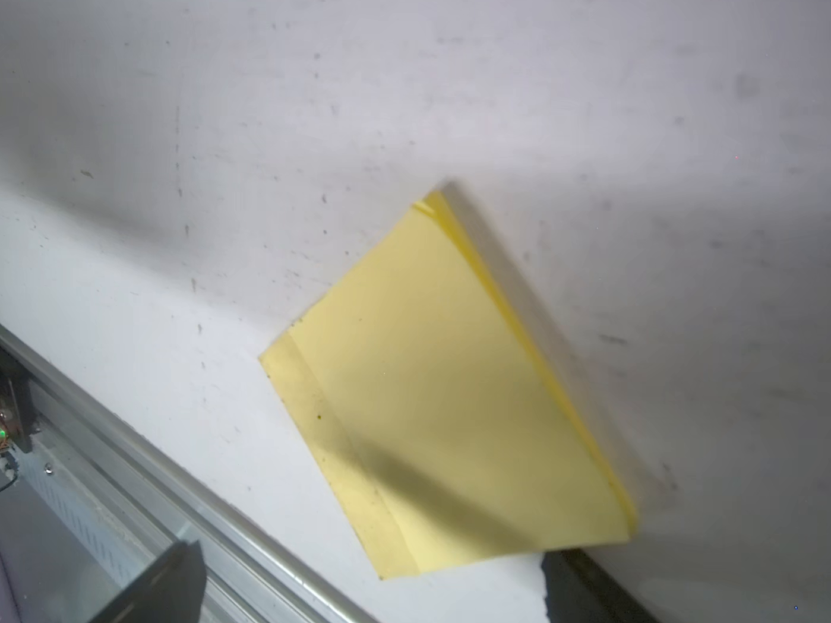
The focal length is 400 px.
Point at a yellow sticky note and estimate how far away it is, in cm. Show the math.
Position in the image: (462, 464)
Opposite edges: (345, 276), (513, 552)
Apparent size = sqrt((513 - 345)**2 + (552 - 276)**2) = 323 px
Actual size ~ 7.7 cm
Depth = focal length * actual size / apparent size = 400 * 7.7 / 323 = 9.5 cm
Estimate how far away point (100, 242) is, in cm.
17.2
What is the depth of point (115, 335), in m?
0.19
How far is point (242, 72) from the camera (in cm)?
10.7
